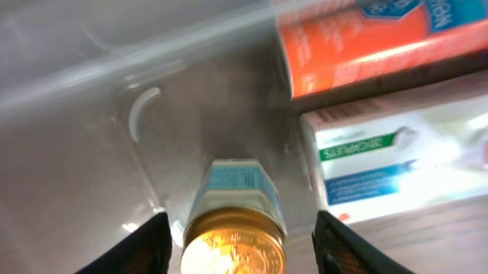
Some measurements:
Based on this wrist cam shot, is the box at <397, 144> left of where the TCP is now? No
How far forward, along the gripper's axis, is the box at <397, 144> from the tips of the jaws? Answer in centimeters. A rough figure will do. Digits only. 2
